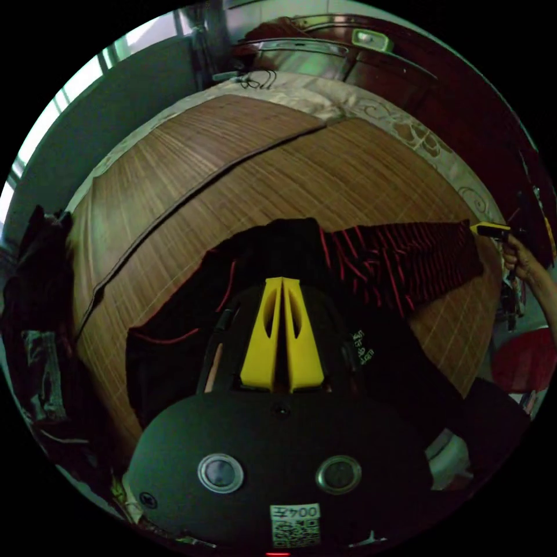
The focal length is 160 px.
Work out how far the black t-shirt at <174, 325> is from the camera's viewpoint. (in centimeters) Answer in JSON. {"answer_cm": 26.2}
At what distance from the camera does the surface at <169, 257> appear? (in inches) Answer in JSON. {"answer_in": 11.5}
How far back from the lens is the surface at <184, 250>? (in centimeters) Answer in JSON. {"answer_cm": 29.6}
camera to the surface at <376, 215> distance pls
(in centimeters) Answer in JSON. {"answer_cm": 31.7}
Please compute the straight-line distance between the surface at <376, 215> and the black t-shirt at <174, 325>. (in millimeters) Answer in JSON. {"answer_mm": 482}
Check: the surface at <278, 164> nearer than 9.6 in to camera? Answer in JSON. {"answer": false}
